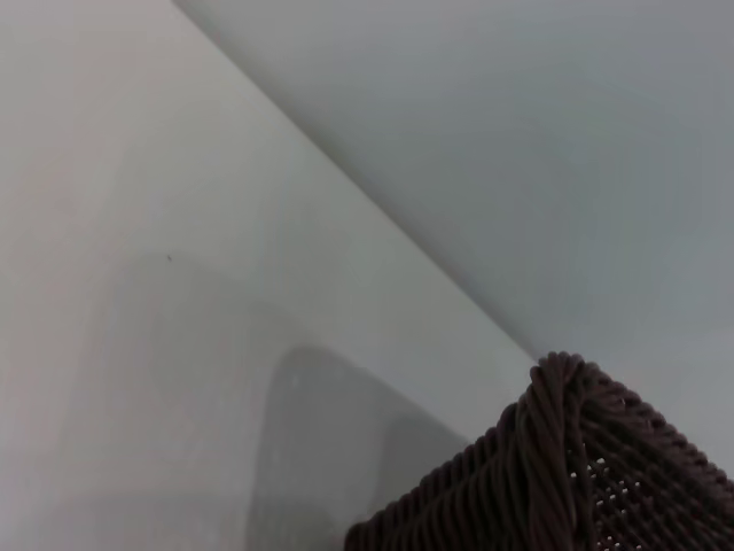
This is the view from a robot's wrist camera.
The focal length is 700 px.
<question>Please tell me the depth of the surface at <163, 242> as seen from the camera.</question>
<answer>265 millimeters.</answer>
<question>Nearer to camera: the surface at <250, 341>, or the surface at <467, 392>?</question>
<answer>The surface at <250, 341>.</answer>
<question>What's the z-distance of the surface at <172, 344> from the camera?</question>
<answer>251 millimeters.</answer>
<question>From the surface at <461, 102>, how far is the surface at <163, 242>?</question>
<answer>165 millimeters.</answer>
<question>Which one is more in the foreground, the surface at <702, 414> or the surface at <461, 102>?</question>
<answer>The surface at <461, 102>.</answer>
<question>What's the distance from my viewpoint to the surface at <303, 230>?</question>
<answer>342 millimeters.</answer>
